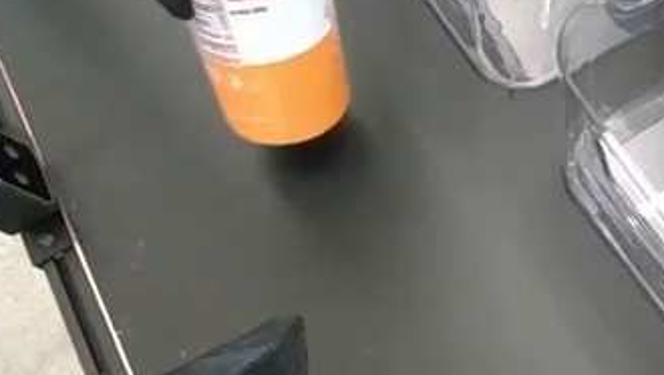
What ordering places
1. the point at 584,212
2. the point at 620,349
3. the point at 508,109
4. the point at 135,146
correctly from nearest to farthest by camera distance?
the point at 620,349 → the point at 584,212 → the point at 508,109 → the point at 135,146

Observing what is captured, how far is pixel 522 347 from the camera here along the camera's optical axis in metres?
0.311

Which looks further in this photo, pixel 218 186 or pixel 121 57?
pixel 121 57

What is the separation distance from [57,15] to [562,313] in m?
0.368

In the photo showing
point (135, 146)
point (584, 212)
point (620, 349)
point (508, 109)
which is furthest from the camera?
point (135, 146)

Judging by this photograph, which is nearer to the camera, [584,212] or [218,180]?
[584,212]

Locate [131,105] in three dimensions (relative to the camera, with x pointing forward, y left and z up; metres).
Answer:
(0.422, 0.117, 0.048)

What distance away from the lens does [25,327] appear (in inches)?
53.42

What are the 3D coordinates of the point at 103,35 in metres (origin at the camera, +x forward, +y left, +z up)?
(0.448, 0.140, 0.095)

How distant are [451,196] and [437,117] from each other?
49 millimetres

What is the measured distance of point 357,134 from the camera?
0.380m

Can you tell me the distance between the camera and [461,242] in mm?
340

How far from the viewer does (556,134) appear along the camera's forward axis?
1.150 ft

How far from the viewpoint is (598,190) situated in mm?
331

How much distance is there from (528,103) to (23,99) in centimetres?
30.7

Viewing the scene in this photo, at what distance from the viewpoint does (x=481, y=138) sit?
1.181 ft

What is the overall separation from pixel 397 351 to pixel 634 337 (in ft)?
0.393

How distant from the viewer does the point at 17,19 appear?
0.468 metres

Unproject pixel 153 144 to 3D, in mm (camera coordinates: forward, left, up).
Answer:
(408, 101, 25)

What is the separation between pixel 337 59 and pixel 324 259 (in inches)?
4.13

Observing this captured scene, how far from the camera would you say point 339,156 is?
37.7cm

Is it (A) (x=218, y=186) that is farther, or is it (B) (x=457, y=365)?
(A) (x=218, y=186)

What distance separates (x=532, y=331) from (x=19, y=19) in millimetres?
380
